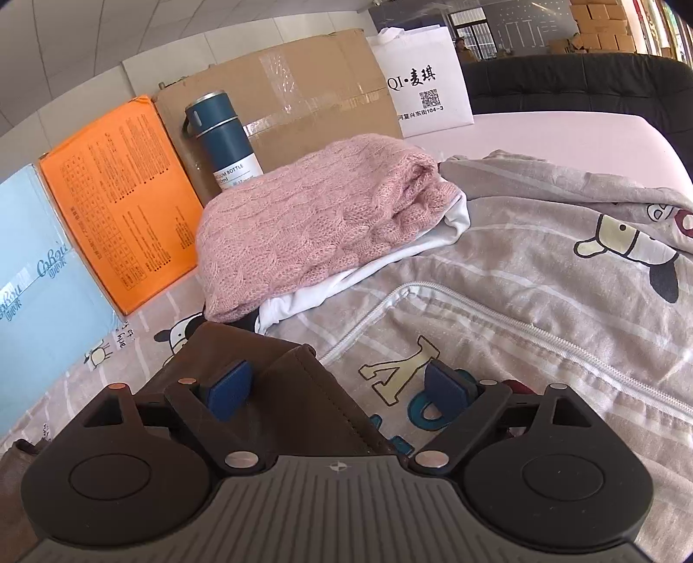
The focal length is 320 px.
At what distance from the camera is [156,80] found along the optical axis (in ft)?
9.438

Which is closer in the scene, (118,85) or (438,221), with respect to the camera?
(438,221)

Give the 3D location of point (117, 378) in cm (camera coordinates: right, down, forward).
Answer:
(-19.4, 8.1, 23.2)

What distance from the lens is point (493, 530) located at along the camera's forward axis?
3.6cm

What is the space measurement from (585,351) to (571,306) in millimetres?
27

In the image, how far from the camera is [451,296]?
0.183 m

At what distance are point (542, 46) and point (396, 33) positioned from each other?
5404mm

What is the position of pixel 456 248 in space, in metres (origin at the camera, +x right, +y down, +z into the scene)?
(0.086, -0.028, 0.220)

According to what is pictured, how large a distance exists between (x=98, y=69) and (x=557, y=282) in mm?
4379

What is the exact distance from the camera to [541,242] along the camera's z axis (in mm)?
163

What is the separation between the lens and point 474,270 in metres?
0.180

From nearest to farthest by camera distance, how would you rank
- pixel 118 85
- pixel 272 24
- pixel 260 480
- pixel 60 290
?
pixel 260 480
pixel 60 290
pixel 118 85
pixel 272 24

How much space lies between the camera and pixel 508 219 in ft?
0.640

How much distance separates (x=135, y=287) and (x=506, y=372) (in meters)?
0.479

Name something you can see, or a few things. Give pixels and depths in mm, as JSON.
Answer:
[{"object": "folded pink knit sweater", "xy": [311, 221], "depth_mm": 223}, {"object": "dark blue bottle", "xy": [222, 139], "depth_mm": 371}]

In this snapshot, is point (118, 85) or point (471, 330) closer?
point (471, 330)

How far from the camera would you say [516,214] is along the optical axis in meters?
0.193

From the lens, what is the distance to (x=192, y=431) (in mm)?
63
